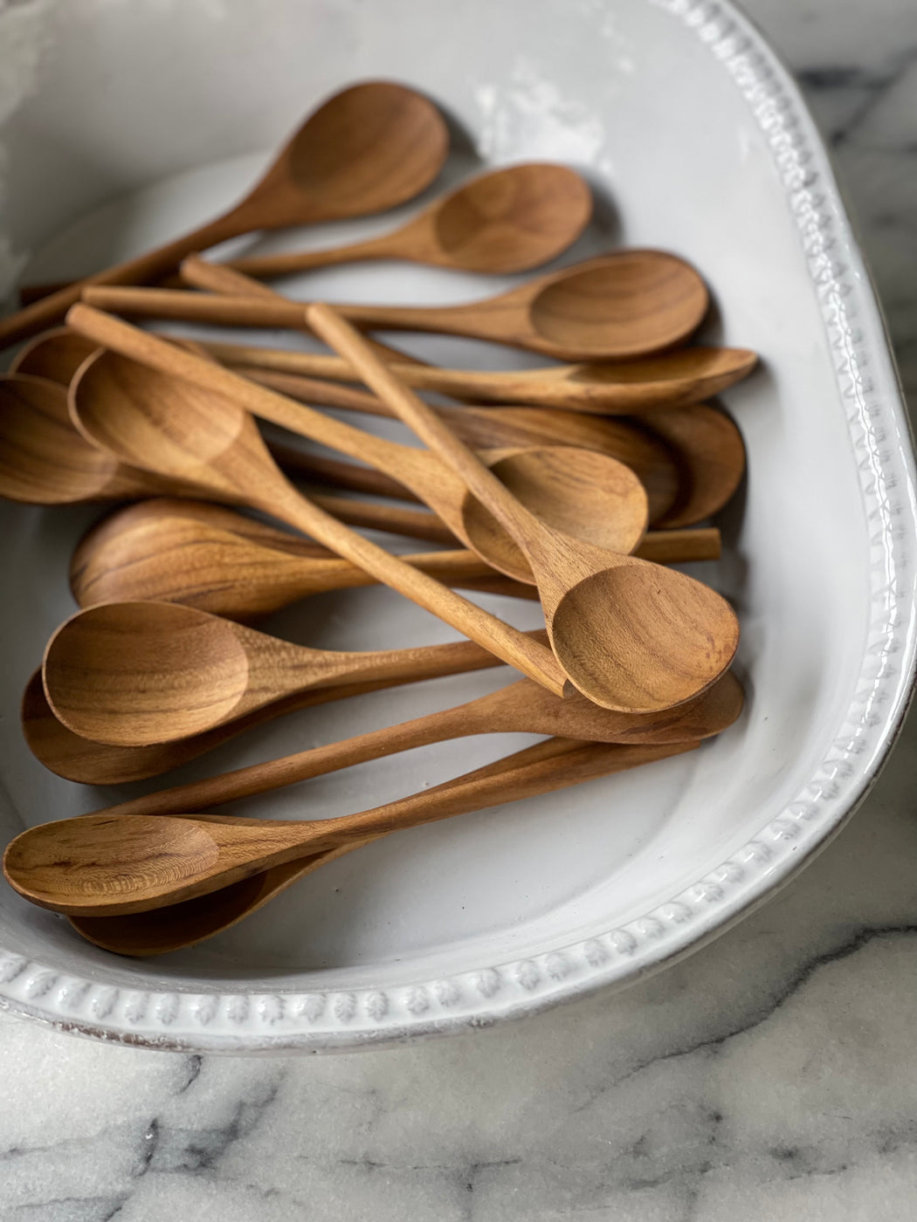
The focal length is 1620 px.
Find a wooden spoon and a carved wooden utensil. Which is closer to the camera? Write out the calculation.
Wooden spoon: at (248, 848), depth: about 38.7 cm
Carved wooden utensil: at (265, 561), depth: about 44.1 cm
Compare the depths: 38.7 < 44.1
Closer to the camera: wooden spoon
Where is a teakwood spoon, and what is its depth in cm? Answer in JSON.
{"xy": [448, 726], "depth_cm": 40.8}
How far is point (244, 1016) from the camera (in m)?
0.349
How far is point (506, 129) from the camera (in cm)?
54.5
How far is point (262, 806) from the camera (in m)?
0.423
